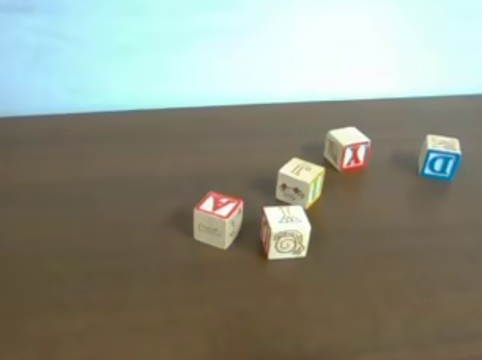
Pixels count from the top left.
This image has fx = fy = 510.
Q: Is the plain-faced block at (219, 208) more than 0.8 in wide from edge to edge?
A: yes
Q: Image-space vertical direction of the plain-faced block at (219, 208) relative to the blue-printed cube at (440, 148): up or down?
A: down
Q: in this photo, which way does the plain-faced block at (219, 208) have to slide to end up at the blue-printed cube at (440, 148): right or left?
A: right
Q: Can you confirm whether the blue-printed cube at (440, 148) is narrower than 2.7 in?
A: yes
